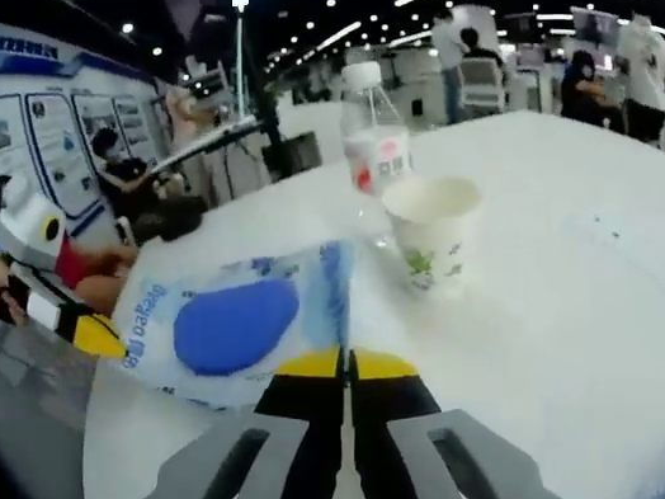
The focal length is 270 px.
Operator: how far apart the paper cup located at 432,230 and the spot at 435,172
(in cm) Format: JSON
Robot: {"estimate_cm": 27.9}
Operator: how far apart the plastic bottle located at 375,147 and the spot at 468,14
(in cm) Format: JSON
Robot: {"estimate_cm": 408.0}
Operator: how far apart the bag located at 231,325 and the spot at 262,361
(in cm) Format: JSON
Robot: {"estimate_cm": 3.8}
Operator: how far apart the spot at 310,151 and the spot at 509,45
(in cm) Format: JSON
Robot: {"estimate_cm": 264.5}
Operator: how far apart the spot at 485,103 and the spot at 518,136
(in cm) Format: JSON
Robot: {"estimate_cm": 225.0}
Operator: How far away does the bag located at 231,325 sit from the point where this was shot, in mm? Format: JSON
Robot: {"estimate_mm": 174}
